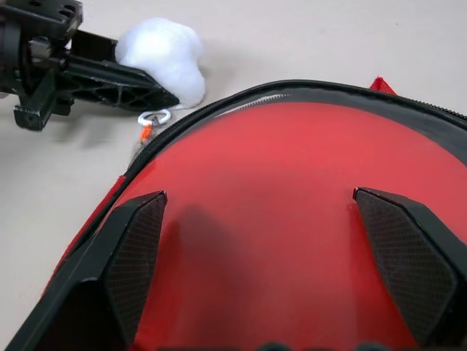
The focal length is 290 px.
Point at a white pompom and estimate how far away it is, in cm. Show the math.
Location: (164, 47)
Endpoints: (133, 28), (204, 86)
Size in the image = √((204 − 133)² + (86 − 28)²) = 92 px
Real size ≈ 5.9 cm
Depth = focal length × real size / size in the image = 290 × 5.9 / 92 = 18.6 cm
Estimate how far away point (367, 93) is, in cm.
15.0
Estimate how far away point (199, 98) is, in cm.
20.3
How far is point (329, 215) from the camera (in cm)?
10.3
